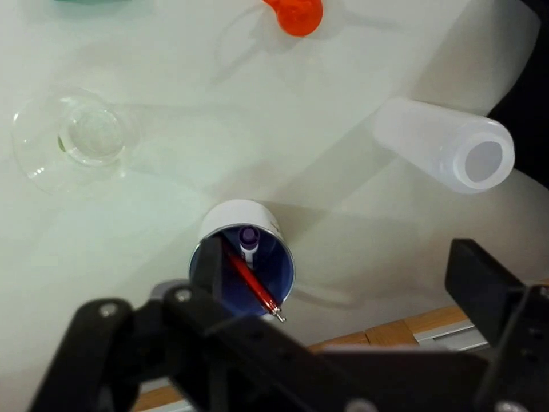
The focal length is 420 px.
What's the as-the-crow-flies distance from the spot at x=67, y=268 to the spot at x=131, y=190? Report lengths in cm.
=> ~11 centimetres
Guess how far the spot at x=197, y=52 is from the lens. Report lengths in cm.
=> Approximately 39 centimetres.
Please tell me the depth of the spot at x=131, y=190 as seen from the camera. Report lengths in cm.
=> I'd estimate 42 centimetres.
depth from camera for the spot at x=67, y=268
Report lengths in cm.
=> Estimated at 44 centimetres.
distance from camera to the spot at x=35, y=328? Report lengths in cm.
=> Maybe 46 centimetres.
I want to know how far the spot at x=370, y=125 is from the camera. Report lengths in cm.
=> It's about 44 centimetres away.
How far is the spot at x=197, y=52 located from the spot at x=43, y=109? Report lengths in cm.
=> It's about 16 centimetres.
Checking: how far is the spot at x=402, y=34 from my camera right now? Report lengths in cm.
=> Somewhere near 41 centimetres.
